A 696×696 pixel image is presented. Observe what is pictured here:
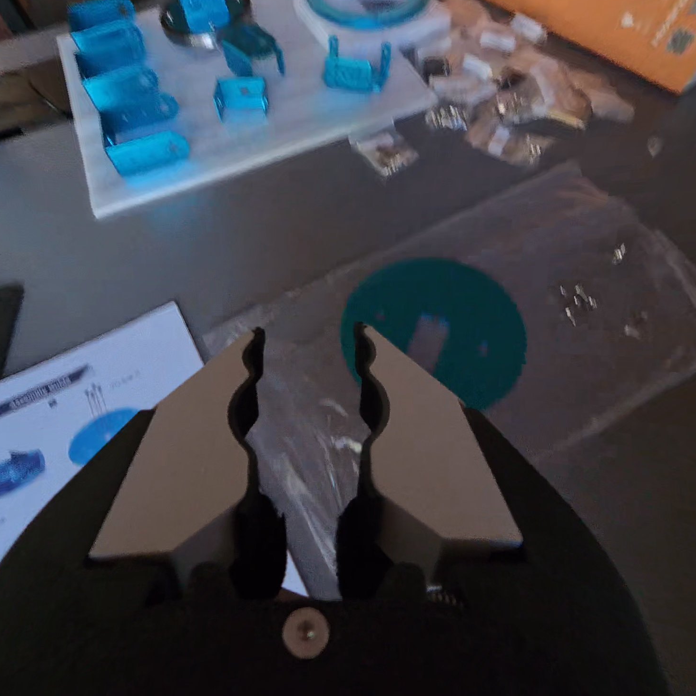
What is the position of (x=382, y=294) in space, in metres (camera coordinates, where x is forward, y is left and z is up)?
(0.274, -0.022, 0.037)

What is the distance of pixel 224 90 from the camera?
34.2 centimetres

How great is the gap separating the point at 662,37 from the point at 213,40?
387 mm

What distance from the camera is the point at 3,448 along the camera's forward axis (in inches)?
8.75

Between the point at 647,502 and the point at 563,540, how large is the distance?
0.201 m

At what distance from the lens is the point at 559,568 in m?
0.063

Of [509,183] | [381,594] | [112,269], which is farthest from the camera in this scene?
[509,183]

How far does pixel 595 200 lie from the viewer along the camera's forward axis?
310 millimetres

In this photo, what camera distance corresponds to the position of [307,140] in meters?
0.339

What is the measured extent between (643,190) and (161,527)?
1.256 feet

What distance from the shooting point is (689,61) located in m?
0.336

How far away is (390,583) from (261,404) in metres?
0.193

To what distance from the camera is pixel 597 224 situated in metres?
0.300

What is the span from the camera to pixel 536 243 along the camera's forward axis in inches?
11.55

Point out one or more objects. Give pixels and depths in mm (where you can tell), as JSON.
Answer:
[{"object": "dark table", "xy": [105, 255], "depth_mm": 291}, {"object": "crinkled clear plastic bag", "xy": [302, 433]}, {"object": "teal disc", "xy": [446, 300], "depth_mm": 273}, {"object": "open booklet", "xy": [21, 433], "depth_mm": 227}, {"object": "white foam sheet", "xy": [302, 147], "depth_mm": 337}]

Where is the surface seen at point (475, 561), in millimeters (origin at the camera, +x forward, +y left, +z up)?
(63, -20, -35)

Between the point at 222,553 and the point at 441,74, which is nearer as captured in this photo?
the point at 222,553

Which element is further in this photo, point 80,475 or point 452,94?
point 452,94
